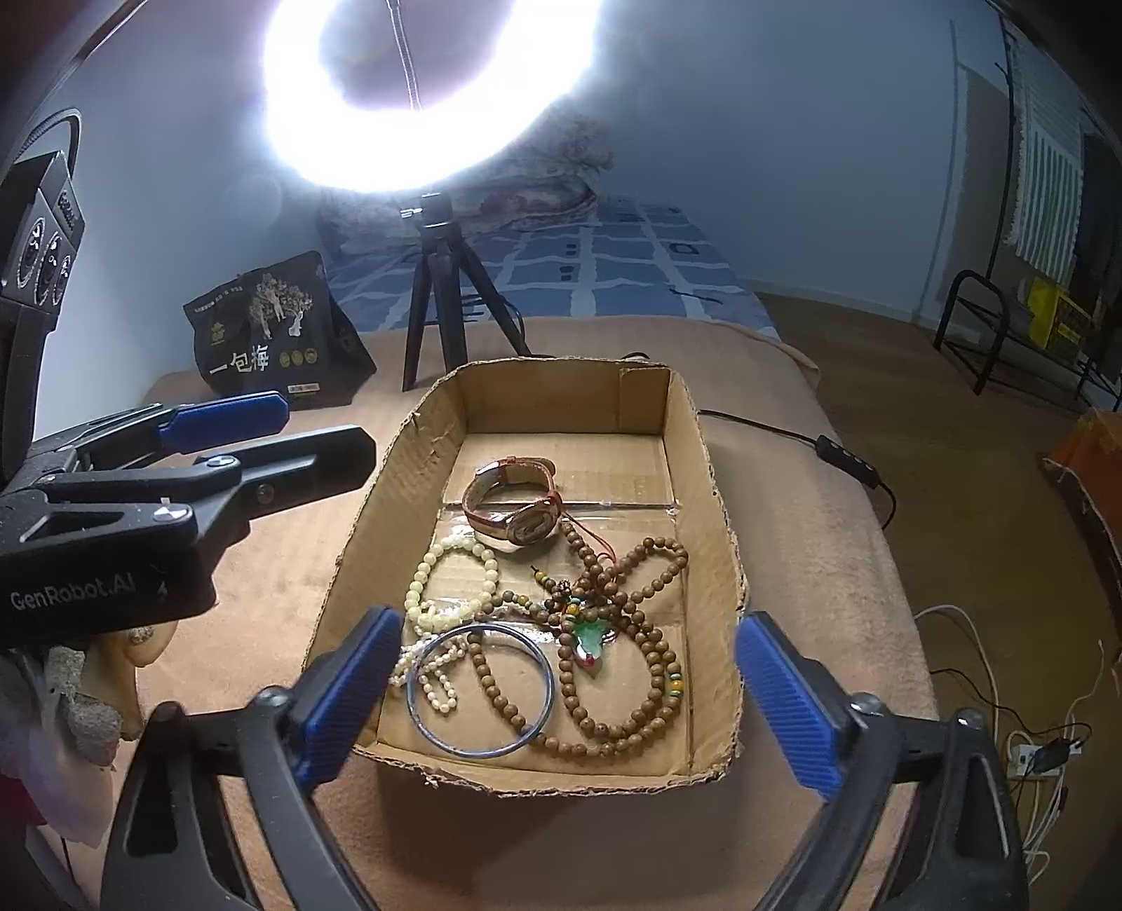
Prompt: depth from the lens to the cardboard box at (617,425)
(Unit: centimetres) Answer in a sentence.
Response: The camera is separated from the cardboard box at (617,425) by 33 cm.

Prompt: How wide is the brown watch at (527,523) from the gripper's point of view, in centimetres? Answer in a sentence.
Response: A gripper closing on the brown watch at (527,523) needs an opening of about 6 cm.

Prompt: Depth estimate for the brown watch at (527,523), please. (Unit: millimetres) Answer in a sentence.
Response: Measured from the camera, the brown watch at (527,523) is 250 mm away.

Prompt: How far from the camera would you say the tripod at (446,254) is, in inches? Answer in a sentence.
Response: The estimated depth of the tripod at (446,254) from the camera is 12 in.

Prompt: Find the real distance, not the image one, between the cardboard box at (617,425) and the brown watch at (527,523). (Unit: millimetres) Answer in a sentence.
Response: The distance separating the cardboard box at (617,425) and the brown watch at (527,523) is roughly 119 mm.

